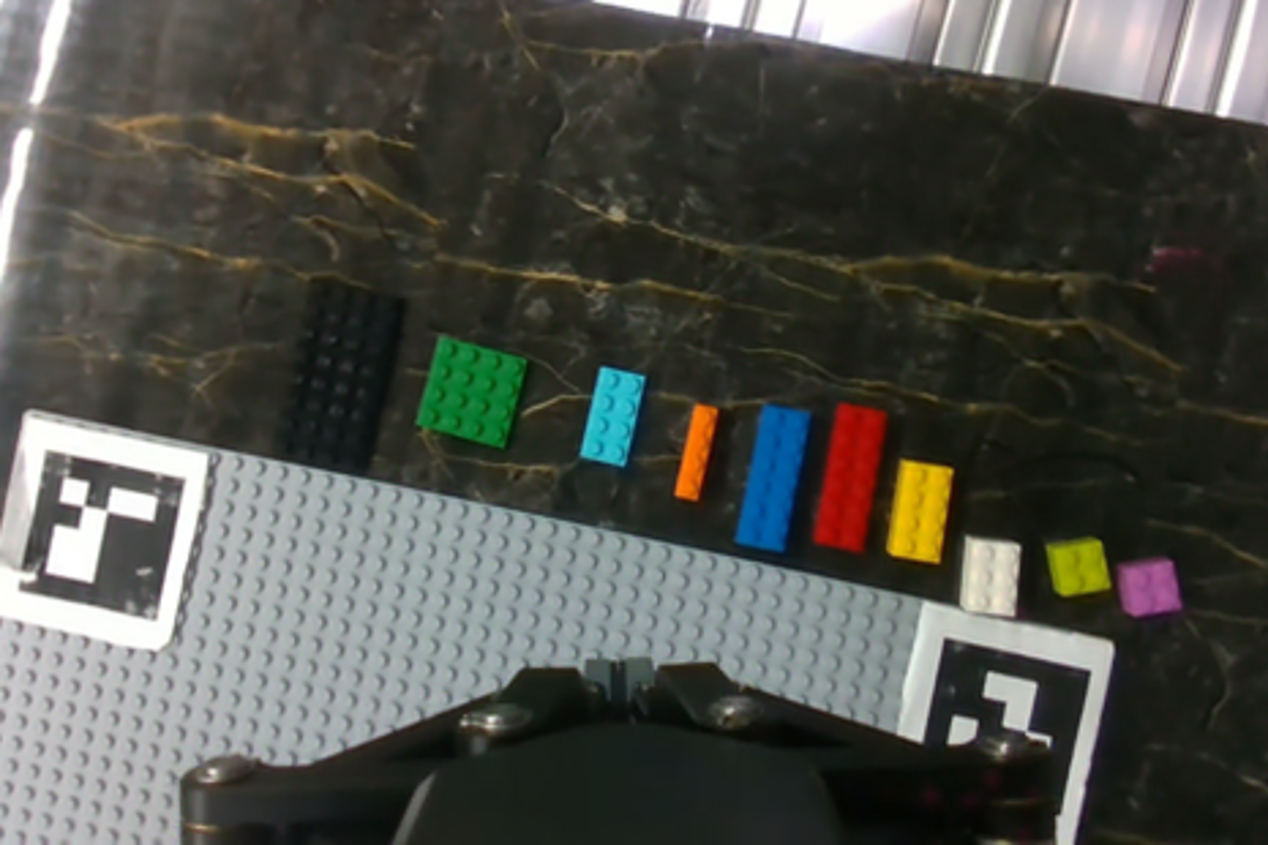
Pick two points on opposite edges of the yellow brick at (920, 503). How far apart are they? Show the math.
Real size ≈ 3.2 cm
Endpoints: (913, 560), (925, 466)
Size in the image = √((925 − 913)² + (560 − 466)²) = 95 px
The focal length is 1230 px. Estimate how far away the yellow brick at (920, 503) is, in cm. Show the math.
Depth = focal length × real size / size in the image = 1230 × 3.2 / 95 = 41.4 cm
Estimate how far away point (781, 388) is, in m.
0.423
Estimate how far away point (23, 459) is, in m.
0.430
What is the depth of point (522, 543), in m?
0.422
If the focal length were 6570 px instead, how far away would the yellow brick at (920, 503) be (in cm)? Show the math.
Depth = focal length × real size / size in the image = 6570 × 3.2 / 95 = 221.3 cm
